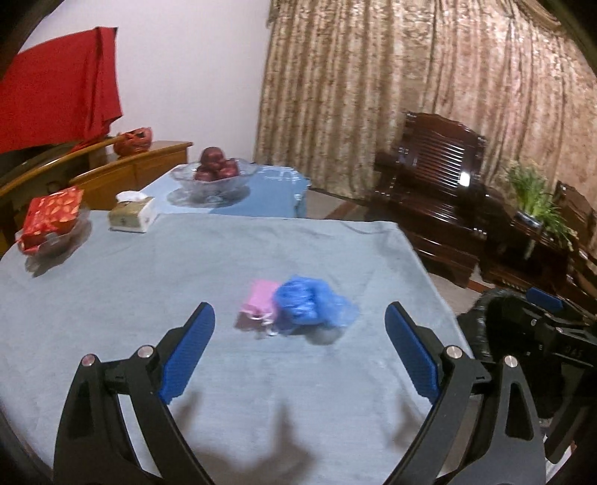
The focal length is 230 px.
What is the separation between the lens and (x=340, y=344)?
276 mm

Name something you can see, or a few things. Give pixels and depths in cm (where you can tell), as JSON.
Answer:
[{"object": "glass dish", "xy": [64, 241]}, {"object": "plant stand", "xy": [530, 224]}, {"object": "tissue box", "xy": [131, 215], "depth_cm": 42.2}, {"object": "pink scrap", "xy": [260, 302], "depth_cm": 26.9}, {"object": "crumpled blue plastic wad", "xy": [308, 304], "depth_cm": 26.6}, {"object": "light blue tablecloth", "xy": [149, 284], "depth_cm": 32.5}]

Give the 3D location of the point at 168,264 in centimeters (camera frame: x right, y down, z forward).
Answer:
(-24.4, 3.7, 37.3)

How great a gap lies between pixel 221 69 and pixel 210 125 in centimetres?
56.5

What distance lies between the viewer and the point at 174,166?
121.5 cm

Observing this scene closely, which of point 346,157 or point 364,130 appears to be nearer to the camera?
point 364,130

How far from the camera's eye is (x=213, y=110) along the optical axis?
1.717 metres

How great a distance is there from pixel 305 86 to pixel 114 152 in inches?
71.95

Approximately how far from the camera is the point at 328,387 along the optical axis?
0.223 m

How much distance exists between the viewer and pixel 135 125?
111.8 centimetres

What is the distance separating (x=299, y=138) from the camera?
2.205 meters

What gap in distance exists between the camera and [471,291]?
1143 mm

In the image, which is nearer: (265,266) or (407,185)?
(265,266)

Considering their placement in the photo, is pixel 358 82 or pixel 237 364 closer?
pixel 237 364

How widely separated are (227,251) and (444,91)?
206.2 cm

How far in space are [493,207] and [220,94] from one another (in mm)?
2283

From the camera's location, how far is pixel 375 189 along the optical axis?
4.396 ft

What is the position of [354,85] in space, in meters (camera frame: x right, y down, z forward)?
(0.503, -1.486, 1.736)
